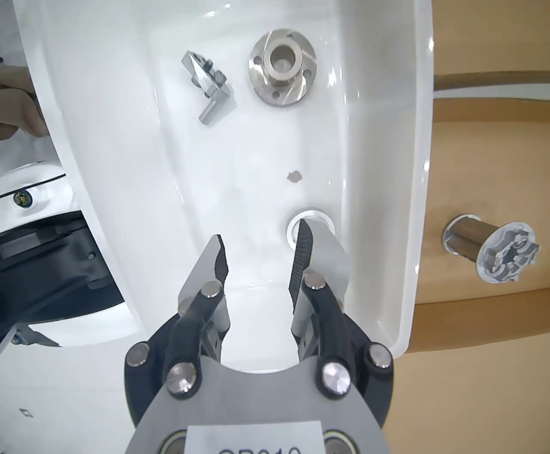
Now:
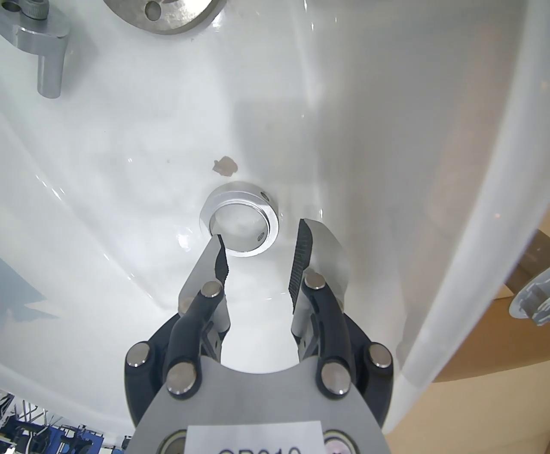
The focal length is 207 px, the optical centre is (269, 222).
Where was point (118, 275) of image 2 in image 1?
[190, 257]
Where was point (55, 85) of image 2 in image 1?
[212, 119]
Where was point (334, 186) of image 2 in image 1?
[357, 195]
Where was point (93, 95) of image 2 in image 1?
[227, 129]
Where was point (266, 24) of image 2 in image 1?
[326, 107]
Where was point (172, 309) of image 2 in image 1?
hidden
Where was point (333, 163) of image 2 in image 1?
[357, 180]
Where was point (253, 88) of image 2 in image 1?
[316, 135]
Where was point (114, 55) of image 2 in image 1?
[246, 111]
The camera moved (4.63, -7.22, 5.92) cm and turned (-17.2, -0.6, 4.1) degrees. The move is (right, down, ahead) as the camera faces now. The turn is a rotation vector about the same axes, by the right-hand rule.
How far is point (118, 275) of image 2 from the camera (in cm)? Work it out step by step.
Same point in image 1: (190, 257)
Lens distortion: small
Corrected for the turn = (190, 257) rotated by (17.2, 0.6, -4.1) degrees = (194, 200)
Shift in x = 194 − 118 = 76 px
Pixels from centre = 194 − 269 = -75 px
Depth = (focal length × move right − pixels from centre × move ahead) ÷ shift = (207 × 4.63 − (-75) × 5.92) ÷ 76 = (958.41 − (-444)) ÷ 76 = 1402.41 ÷ 76 = 18.5 cm
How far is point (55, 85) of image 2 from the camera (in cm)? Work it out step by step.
Same point in image 1: (212, 119)
Lens distortion: too large to triangulate
Estimated depth ≈ 9.2 cm
